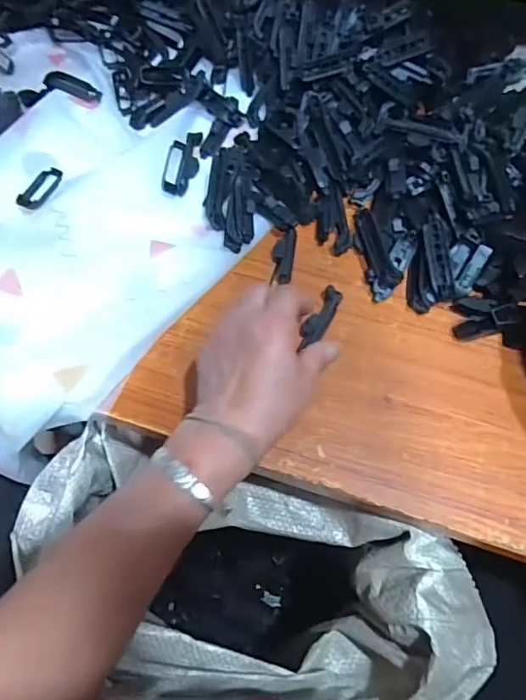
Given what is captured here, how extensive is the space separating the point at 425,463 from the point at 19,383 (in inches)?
13.12

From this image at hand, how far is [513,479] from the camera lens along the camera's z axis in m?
0.392

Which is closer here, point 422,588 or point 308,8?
point 422,588

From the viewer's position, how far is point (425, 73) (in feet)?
1.602

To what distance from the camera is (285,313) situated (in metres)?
0.357

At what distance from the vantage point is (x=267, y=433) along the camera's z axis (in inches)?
13.05

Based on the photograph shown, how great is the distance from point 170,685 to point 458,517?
10.07 inches

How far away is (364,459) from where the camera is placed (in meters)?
0.396

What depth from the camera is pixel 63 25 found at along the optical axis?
567 millimetres

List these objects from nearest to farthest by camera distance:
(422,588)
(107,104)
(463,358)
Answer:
(422,588), (463,358), (107,104)

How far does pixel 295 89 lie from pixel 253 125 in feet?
0.178

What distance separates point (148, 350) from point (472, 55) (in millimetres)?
409

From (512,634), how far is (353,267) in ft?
1.161

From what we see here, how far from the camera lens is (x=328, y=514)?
448 mm

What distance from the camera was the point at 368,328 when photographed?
44.1 centimetres

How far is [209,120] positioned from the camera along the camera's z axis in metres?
0.527

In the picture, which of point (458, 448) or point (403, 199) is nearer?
point (458, 448)

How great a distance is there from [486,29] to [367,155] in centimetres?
16.0

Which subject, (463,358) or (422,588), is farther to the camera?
(463,358)

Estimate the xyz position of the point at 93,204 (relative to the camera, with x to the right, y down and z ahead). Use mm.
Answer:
(-156, -134, 470)

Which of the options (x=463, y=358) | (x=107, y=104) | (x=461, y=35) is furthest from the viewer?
(x=107, y=104)

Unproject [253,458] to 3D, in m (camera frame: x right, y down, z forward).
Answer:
(-0.006, 0.069, 0.325)

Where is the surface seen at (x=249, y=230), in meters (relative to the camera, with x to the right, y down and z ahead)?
(-0.012, -0.109, 0.467)
